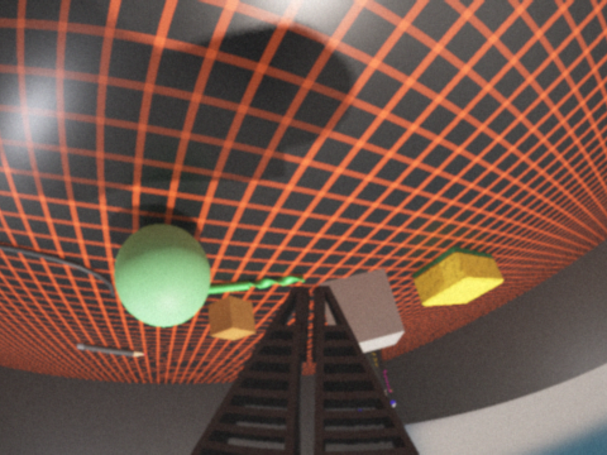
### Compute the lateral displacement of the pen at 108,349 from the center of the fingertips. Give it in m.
Roughly 0.32 m to the left for the pen at 108,349.

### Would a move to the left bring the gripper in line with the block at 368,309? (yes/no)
no

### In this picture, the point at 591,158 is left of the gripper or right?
right

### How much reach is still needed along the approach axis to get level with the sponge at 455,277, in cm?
That'd be 10 cm.

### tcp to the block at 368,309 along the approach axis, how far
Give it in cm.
Roughly 7 cm ahead of the tips.

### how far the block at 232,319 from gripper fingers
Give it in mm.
About 162 mm from the block at 232,319.

